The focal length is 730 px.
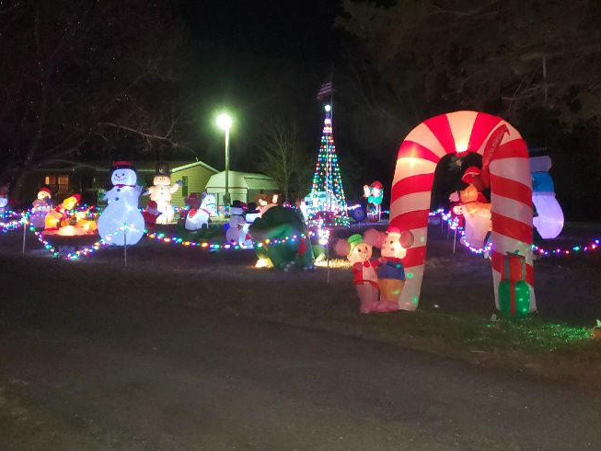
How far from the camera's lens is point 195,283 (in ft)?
42.9

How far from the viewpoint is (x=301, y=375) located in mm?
7153

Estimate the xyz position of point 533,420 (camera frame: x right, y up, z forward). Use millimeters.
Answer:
(1875, -1568, 5781)

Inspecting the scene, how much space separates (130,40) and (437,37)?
964 inches

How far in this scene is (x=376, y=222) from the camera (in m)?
33.1

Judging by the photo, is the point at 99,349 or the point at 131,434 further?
the point at 99,349

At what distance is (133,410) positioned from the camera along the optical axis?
6.15 metres

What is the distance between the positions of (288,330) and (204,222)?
1500 centimetres

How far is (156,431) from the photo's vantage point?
5651 mm

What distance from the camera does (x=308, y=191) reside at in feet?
135

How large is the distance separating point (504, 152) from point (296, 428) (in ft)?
19.9

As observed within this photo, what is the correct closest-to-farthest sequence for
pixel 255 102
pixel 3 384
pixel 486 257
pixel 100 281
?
pixel 3 384 < pixel 100 281 < pixel 486 257 < pixel 255 102

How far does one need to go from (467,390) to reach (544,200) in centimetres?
1470

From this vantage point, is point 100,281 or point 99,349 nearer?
point 99,349

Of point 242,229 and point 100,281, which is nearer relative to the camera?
point 100,281

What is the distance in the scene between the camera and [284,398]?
254 inches

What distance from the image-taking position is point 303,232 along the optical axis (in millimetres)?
14946

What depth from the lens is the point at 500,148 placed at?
10275 millimetres

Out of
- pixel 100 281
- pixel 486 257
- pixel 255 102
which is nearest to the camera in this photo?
pixel 100 281

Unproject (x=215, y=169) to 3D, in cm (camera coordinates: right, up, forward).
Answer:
(-559, 368, 4828)

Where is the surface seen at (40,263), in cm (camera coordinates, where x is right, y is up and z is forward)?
(-569, -84, 1615)

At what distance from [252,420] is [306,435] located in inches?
22.2

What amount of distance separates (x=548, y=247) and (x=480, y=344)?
44.6 feet
